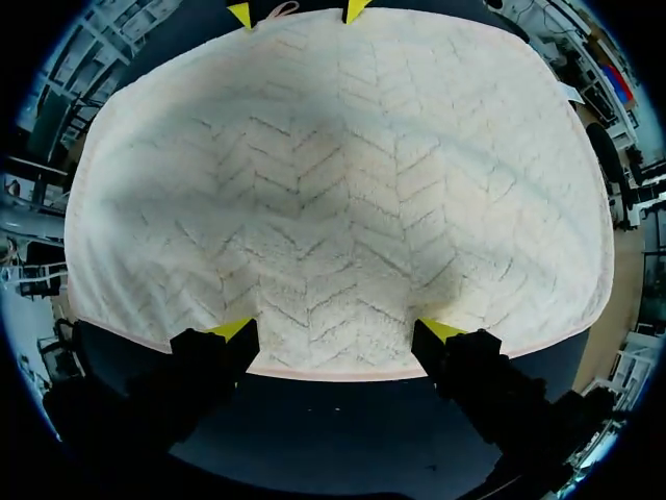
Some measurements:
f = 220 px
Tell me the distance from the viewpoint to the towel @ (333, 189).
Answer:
11.2 cm
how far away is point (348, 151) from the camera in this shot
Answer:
11.3 cm
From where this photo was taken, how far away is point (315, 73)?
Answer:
12.5 cm
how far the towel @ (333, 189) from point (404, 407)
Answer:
14.0 cm
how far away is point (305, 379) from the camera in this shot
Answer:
10.9 cm
